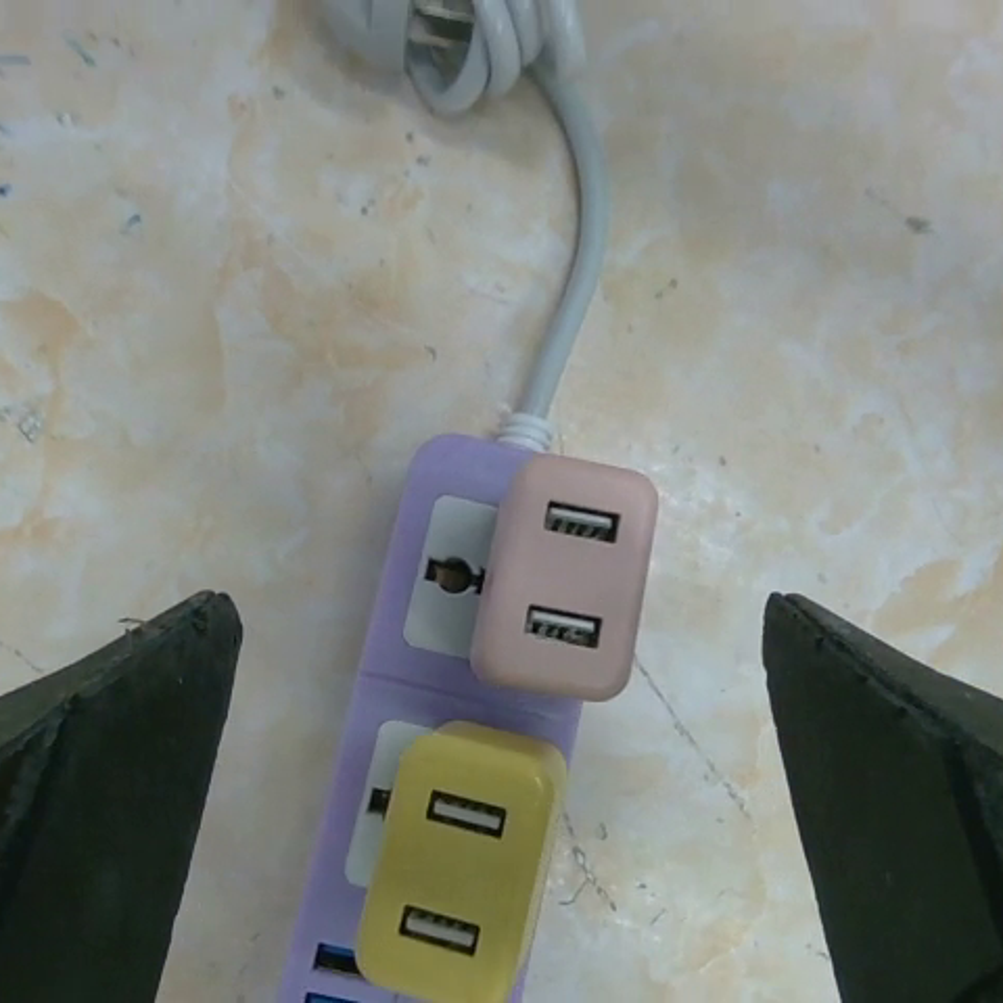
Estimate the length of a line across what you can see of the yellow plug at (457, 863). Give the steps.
True size ≈ 2.6 cm
Opposite edges: (382, 845), (542, 884)
Size in pixels = √((542 - 382)² + (884 - 845)²) = 165 px
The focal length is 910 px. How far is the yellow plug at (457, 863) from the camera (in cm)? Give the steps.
Distance = focal length · true size / size in pixels = 910 · 2.6 / 165 = 14.3 cm
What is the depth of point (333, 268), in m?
0.24
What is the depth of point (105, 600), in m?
0.22
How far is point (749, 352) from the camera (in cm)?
24.5
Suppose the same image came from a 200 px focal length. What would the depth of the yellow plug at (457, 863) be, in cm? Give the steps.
Distance = focal length · true size / size in pixels = 200 · 2.6 / 165 = 3.2 cm
